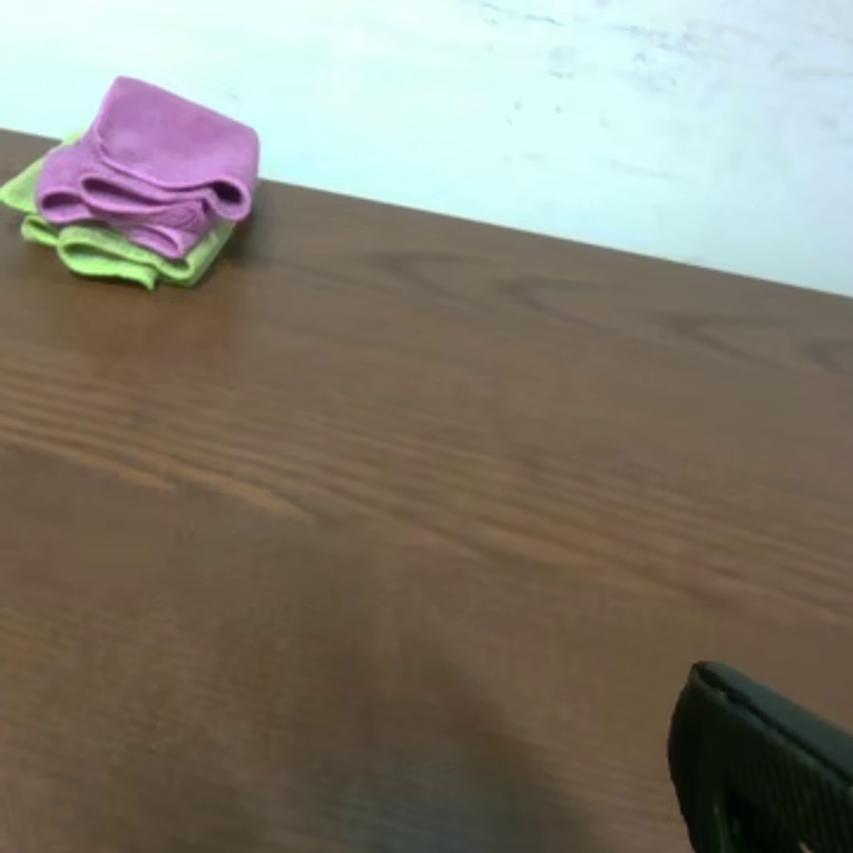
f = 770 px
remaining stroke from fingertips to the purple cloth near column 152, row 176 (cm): 37.6
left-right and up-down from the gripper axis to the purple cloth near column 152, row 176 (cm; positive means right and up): [-9.1, +1.0]
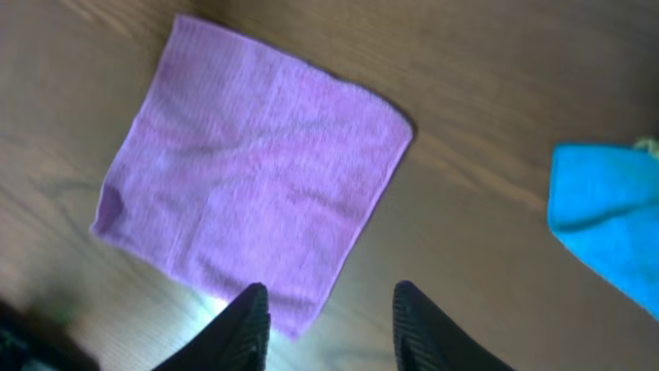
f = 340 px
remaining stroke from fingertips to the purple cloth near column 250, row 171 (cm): 27.2
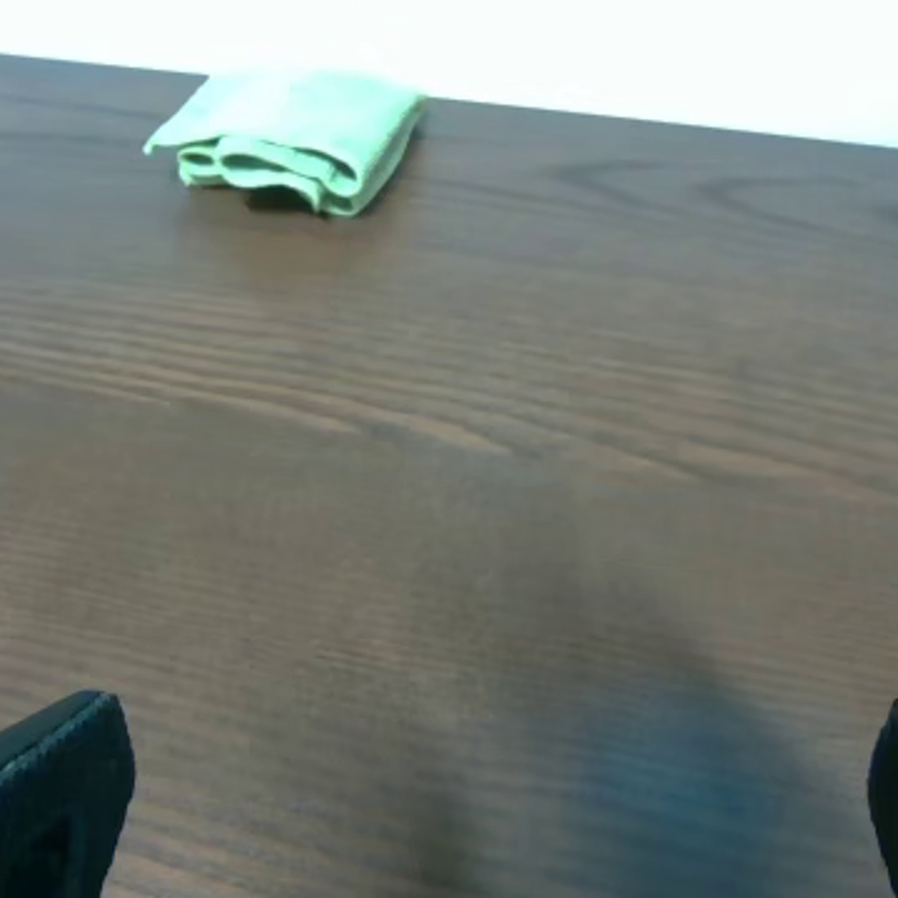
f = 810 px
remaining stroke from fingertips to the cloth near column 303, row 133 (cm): 39.6
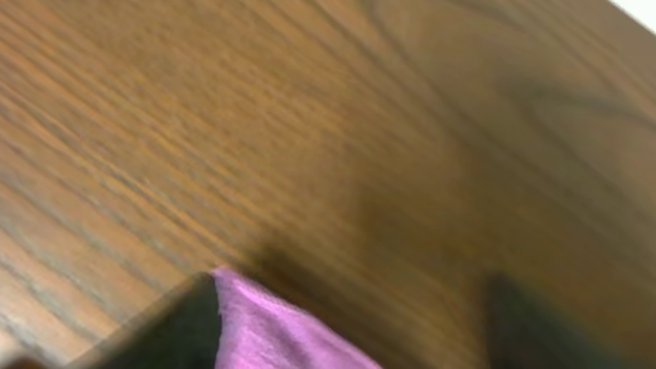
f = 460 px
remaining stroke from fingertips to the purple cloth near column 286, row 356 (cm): 6.5
